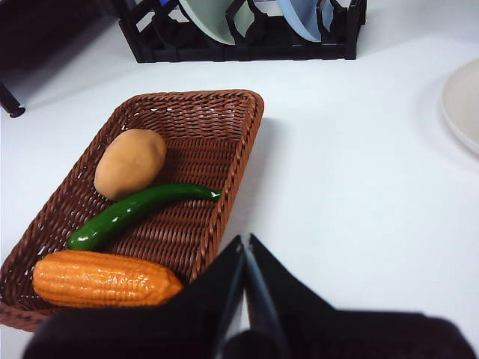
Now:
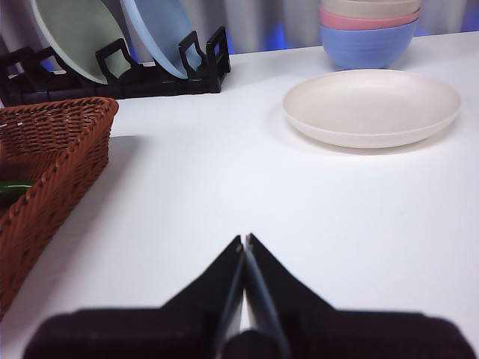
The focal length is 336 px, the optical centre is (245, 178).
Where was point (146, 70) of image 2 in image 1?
[270, 20]
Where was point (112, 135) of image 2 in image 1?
hidden
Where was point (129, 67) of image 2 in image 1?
[253, 19]
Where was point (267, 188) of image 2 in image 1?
[421, 216]
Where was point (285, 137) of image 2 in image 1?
[441, 142]
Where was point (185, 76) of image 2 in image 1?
[318, 40]
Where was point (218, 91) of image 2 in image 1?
[354, 57]
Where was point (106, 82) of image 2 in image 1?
[234, 43]
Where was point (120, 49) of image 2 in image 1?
[245, 1]
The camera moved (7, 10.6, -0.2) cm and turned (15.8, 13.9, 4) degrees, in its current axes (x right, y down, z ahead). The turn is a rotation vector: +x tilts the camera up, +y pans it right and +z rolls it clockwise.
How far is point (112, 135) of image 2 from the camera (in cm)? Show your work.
Match in image 1: hidden, so can't triangulate
Estimated depth ≈ 47.5 cm
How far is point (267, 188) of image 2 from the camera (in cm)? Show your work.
Match in image 1: (421, 216)
Lens distortion: small
Corrected for the turn = (421, 216) rotated by (-15.8, -13.9, -4) degrees = (340, 298)
Disparity in y = 298 - 188 = 110 px
Pixels from centre = 298 - 178 = 120 px
Depth = (focal length × move down - pixels from centre × move ahead) / disparity = (336 × 10.6 - 120 × (-0.2)) / 110 = (3561.6 - (-24)) / 110 = 3585.6 / 110 = 32.6 cm
